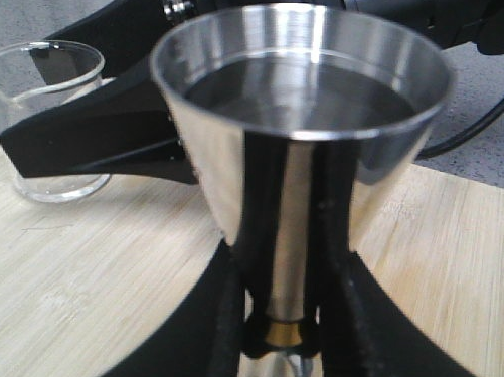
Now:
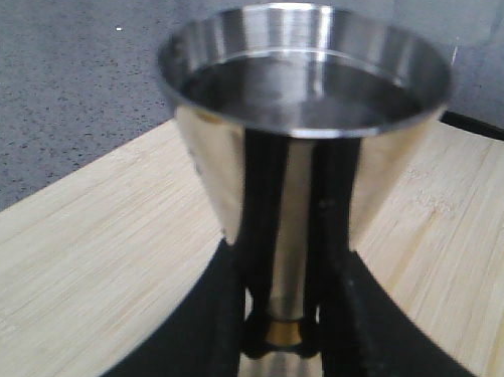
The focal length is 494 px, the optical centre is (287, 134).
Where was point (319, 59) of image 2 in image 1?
moved
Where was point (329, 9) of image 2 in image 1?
moved
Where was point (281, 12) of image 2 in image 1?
moved
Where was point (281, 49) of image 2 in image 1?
moved
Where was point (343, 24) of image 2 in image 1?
moved
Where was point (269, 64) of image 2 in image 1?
moved
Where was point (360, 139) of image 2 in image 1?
moved
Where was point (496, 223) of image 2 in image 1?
hidden
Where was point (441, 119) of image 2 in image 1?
hidden
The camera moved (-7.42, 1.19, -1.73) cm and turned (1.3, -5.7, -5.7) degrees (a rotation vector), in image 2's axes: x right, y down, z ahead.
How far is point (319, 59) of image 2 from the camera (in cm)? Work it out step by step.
Same point in image 1: it moved, so can't triangulate
Depth by eye ≈ 10.2 cm
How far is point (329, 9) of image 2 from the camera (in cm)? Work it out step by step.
Same point in image 1: it moved, so can't triangulate
Depth by eye ≈ 9.9 cm
